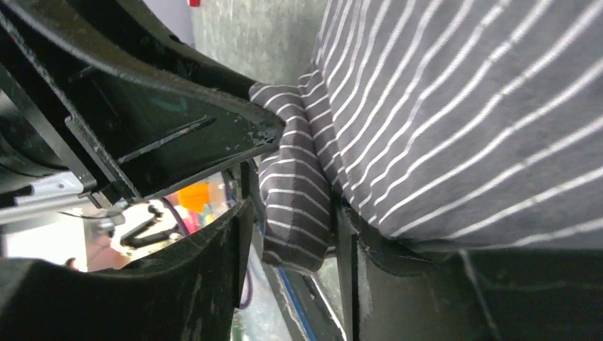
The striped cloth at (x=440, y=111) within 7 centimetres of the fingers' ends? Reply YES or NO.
NO
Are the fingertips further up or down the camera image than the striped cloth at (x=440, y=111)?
down
